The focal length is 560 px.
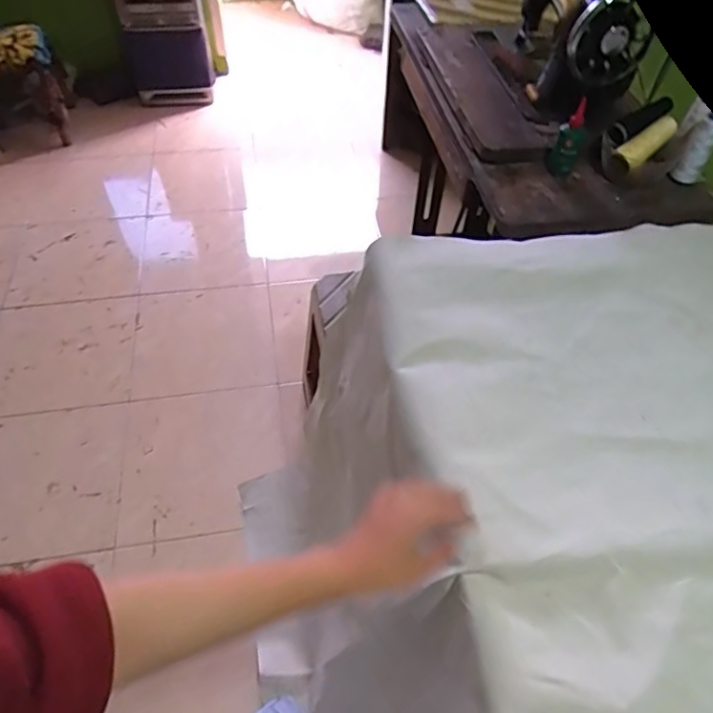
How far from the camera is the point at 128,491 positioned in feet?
4.349

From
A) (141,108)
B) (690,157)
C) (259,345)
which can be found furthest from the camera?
(141,108)

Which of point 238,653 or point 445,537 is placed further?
point 238,653

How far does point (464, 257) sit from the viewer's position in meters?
0.775

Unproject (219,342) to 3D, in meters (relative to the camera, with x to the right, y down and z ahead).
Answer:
(-0.393, -0.040, 1.605)

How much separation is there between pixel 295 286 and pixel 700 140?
1129 millimetres

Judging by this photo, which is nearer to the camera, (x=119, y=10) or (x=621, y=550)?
(x=621, y=550)

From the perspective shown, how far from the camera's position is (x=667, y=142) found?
0.902m

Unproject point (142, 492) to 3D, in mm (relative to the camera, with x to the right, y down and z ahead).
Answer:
(-506, 323, 1327)

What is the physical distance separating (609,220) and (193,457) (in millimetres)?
1046

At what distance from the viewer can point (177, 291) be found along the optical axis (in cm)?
171.3

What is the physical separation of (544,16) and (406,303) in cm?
75.8

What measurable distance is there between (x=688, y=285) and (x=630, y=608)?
0.464m

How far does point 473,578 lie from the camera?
0.514 meters

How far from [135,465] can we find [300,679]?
627mm

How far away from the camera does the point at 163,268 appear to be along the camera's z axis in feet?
5.779

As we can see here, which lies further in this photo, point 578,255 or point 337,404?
point 337,404

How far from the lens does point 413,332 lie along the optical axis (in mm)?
698

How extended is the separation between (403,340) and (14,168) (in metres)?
1.985

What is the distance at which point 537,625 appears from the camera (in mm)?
481

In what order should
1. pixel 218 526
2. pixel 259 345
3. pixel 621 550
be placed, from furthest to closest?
pixel 259 345, pixel 218 526, pixel 621 550

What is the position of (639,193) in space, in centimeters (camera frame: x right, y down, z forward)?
(44.3, -25.4, 87.4)

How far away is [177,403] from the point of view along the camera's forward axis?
1.474 meters
